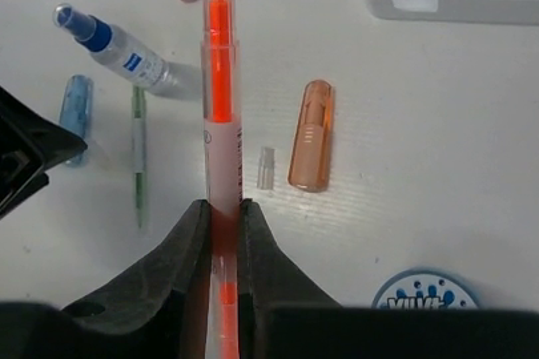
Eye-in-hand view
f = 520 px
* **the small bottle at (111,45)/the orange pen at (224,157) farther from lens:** the small bottle
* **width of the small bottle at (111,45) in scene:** 3 centimeters
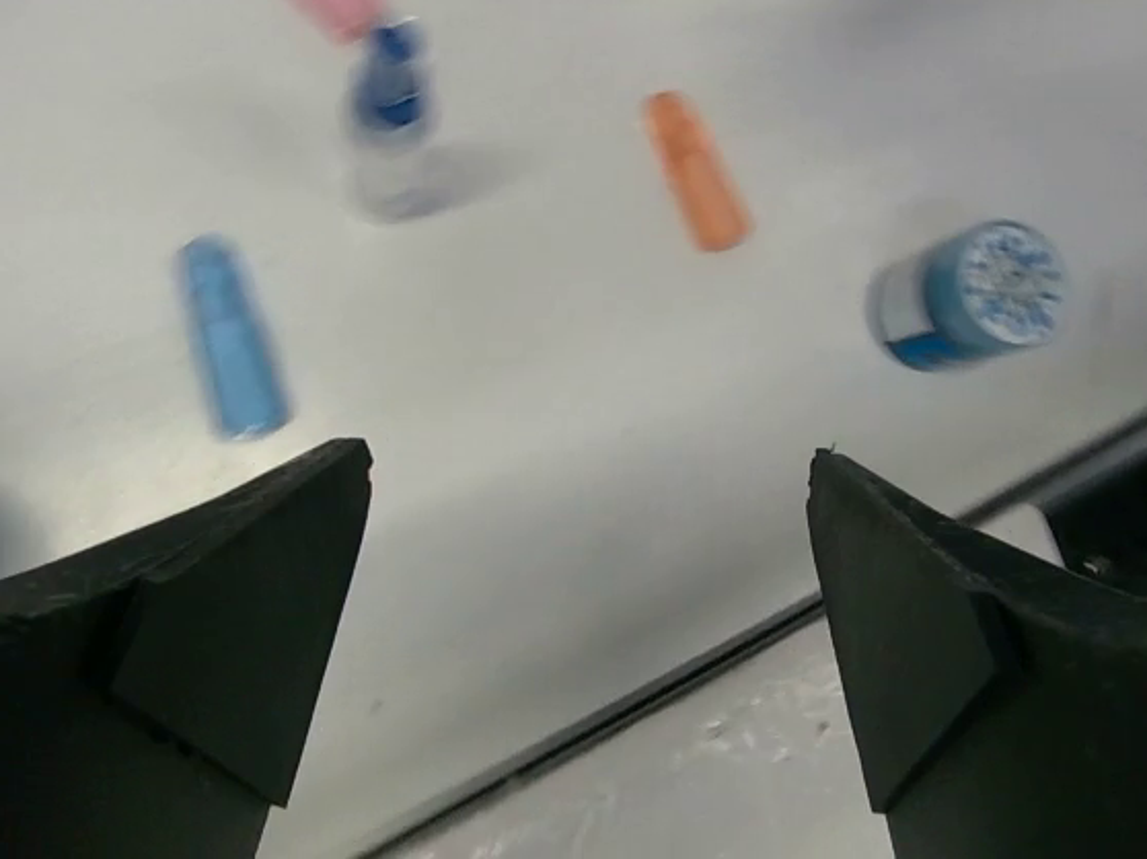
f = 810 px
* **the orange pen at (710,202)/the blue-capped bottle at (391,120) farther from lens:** the orange pen
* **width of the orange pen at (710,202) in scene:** 3 centimeters
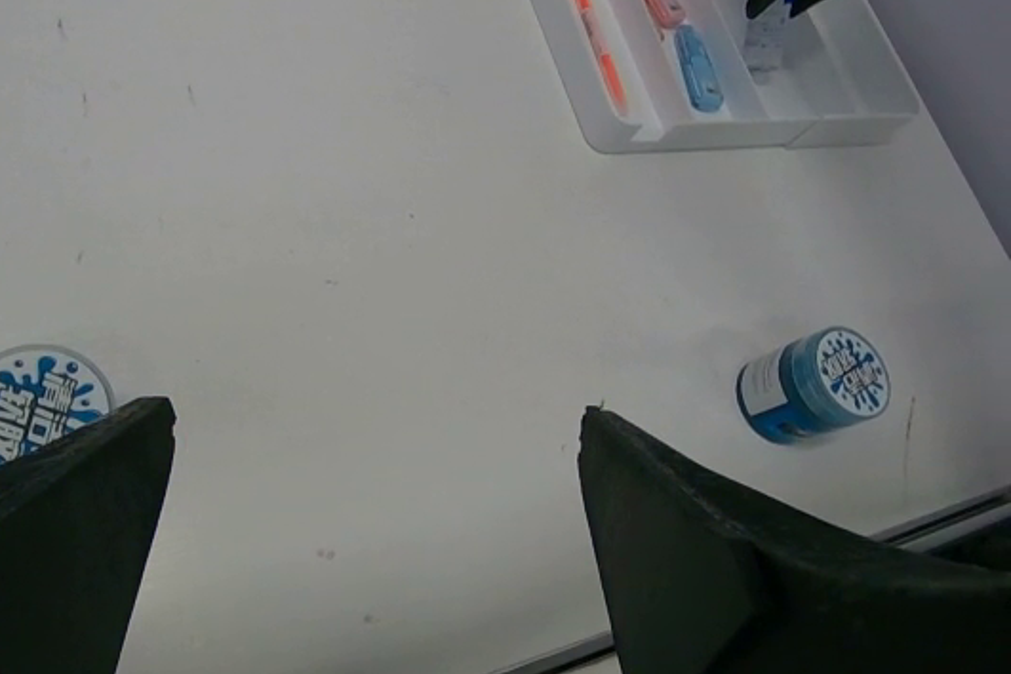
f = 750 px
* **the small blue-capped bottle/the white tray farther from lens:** the white tray
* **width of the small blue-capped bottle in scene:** 6 centimeters
